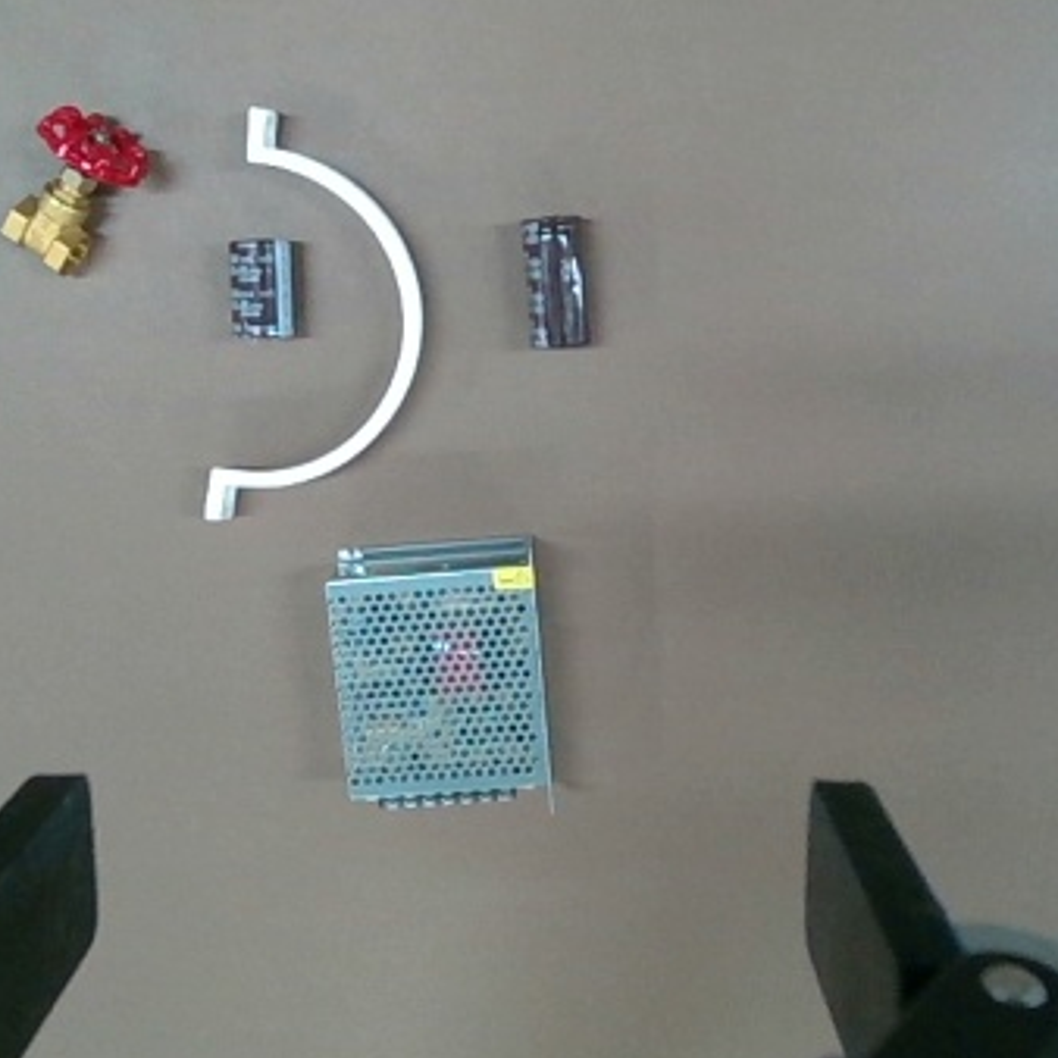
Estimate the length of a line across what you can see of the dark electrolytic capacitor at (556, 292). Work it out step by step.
Physical size ≈ 6.0 cm
Endpoints: (552, 216), (560, 344)
Apparent size = sqrt((560 - 552)^2 + (344 - 216)^2) = 128 px
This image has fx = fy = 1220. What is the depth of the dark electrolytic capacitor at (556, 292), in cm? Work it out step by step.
Depth = focal length * physical size / apparent size = 1220 * 6.0 / 128 = 57.2 cm
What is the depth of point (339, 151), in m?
0.588
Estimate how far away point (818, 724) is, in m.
0.616
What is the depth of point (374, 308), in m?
0.596
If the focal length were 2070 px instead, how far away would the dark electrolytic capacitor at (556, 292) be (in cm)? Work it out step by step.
Depth = focal length * physical size / apparent size = 2070 * 6.0 / 128 = 97.0 cm
